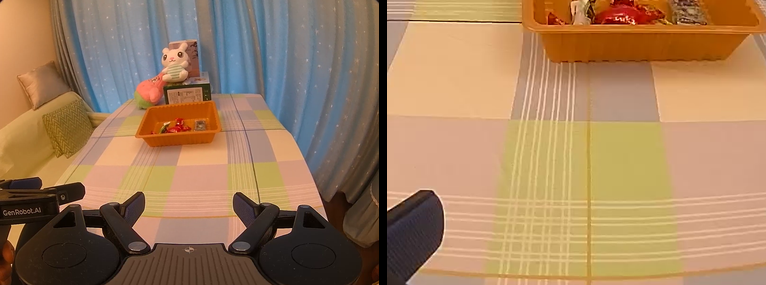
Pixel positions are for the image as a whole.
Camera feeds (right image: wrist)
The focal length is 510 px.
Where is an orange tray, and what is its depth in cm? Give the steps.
Position in the image: (644, 50)
Edge pixels: (522, 0), (754, 0)
Size in pixels = 754 - 522 = 232 px
True size ≈ 27.4 cm
Distance = focal length × true size / size in pixels = 510 × 27.4 / 232 = 60.2 cm
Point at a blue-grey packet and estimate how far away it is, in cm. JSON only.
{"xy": [688, 9], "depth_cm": 63.8}
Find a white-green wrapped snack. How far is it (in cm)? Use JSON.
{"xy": [582, 5], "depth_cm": 61.4}
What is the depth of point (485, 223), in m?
0.388
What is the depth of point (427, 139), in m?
0.455
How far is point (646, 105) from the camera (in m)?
0.524
